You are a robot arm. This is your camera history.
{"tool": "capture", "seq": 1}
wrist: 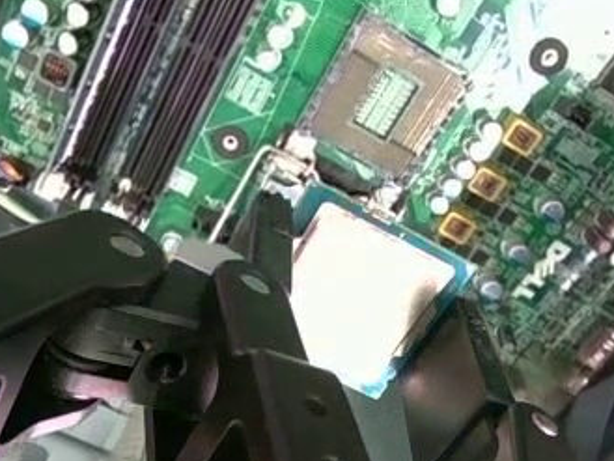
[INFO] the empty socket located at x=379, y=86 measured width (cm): 4
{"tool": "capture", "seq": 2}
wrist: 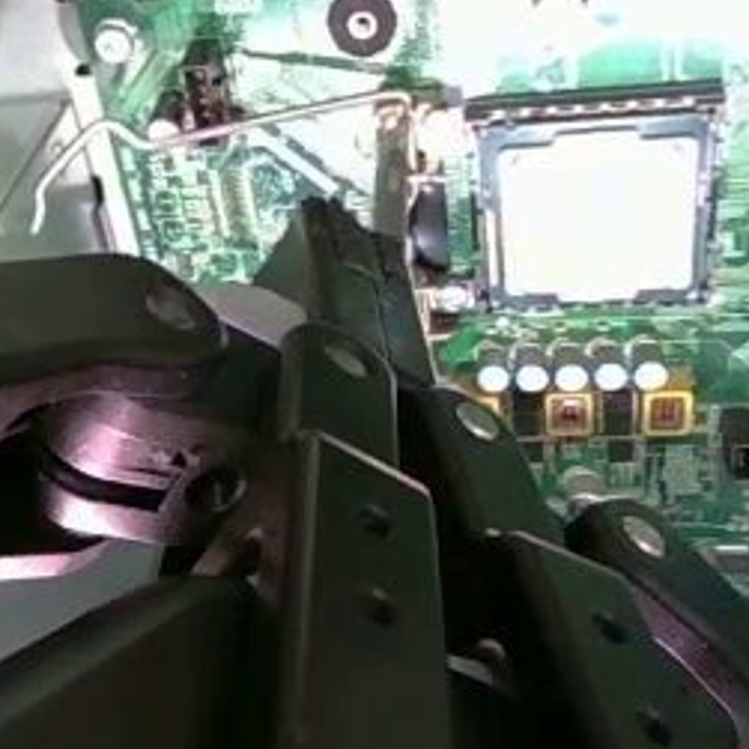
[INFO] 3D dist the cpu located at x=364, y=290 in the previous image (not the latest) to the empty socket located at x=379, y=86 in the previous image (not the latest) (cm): 11
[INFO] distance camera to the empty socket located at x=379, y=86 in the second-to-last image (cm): 24
